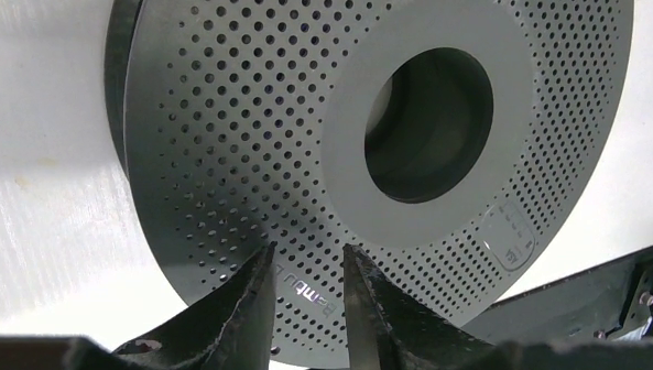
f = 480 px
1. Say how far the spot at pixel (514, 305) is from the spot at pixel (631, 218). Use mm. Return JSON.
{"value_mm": 130}
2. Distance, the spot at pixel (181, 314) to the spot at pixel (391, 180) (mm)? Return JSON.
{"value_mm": 117}
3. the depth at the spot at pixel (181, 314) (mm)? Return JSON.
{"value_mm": 86}
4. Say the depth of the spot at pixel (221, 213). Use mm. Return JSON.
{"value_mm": 140}
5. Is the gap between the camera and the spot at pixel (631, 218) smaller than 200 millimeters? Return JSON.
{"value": false}
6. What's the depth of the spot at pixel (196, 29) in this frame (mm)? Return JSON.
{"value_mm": 116}
